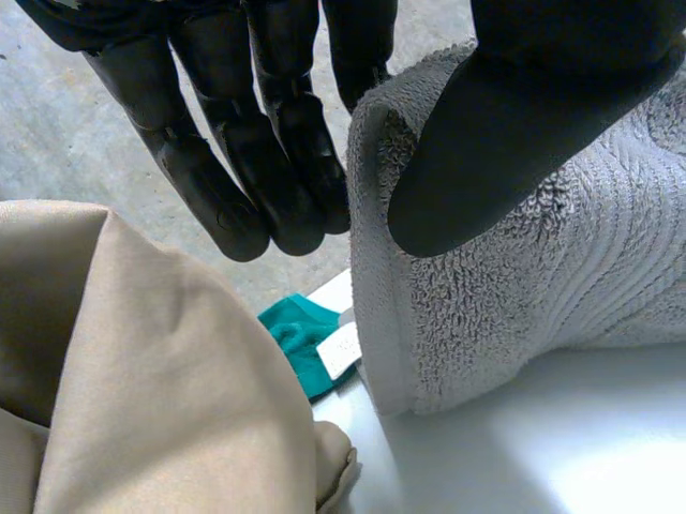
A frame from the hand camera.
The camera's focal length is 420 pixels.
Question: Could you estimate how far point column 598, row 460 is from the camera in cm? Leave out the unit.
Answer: 17.1

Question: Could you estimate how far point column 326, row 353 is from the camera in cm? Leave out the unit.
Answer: 34.0

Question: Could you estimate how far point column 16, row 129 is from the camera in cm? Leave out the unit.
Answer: 51.9

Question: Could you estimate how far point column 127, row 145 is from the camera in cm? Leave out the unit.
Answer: 54.4

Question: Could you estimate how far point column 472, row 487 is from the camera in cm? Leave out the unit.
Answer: 19.2

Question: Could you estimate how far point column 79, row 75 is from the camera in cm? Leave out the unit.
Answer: 51.8

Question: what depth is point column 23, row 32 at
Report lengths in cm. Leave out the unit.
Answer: 49.8

